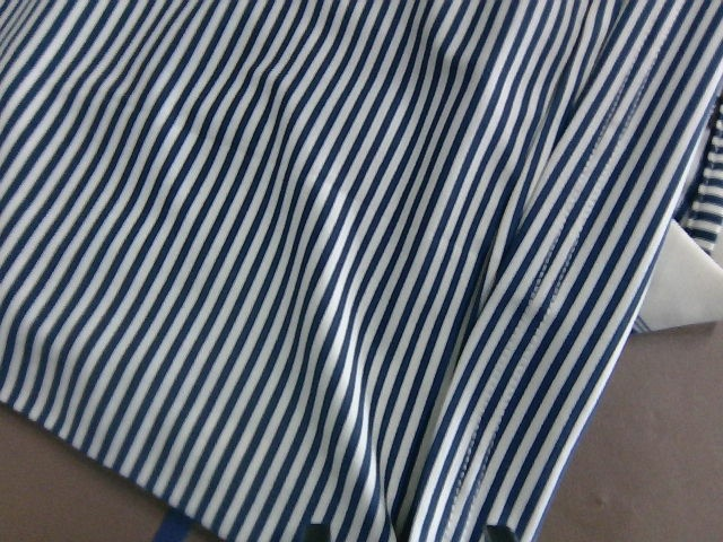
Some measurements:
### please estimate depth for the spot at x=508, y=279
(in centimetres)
18.4

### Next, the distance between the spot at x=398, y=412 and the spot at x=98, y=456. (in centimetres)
10.2

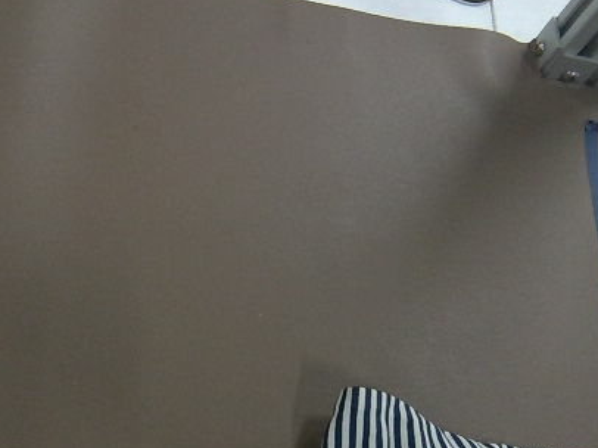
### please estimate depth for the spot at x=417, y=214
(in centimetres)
38.5

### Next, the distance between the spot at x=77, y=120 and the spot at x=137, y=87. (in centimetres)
3.9

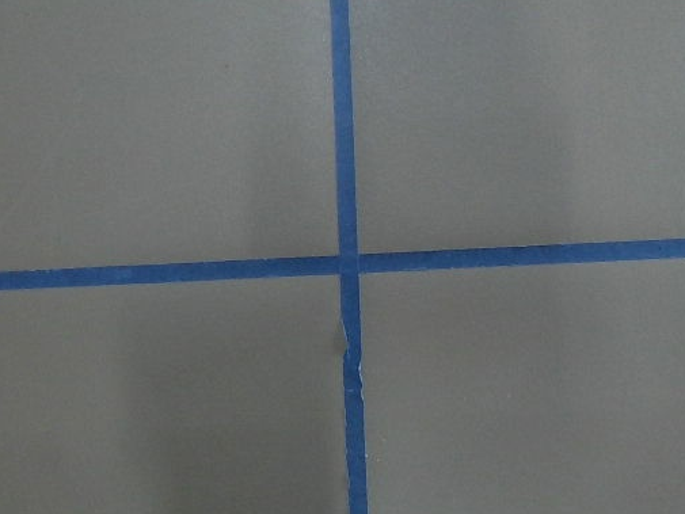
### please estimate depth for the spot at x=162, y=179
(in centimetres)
34.0

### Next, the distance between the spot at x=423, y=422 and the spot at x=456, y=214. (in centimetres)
10.9

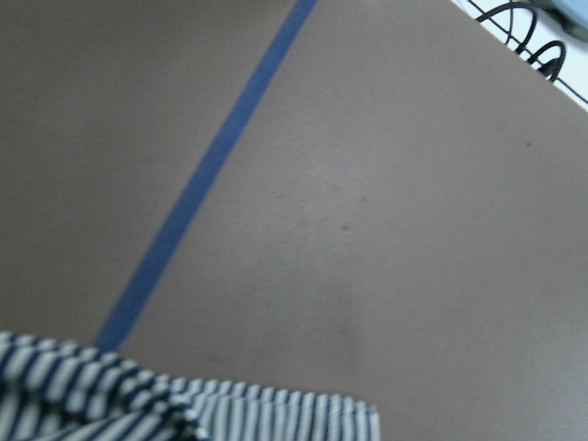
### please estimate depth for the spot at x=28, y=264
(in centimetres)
15.3

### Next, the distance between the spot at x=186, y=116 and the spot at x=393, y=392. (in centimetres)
16.3

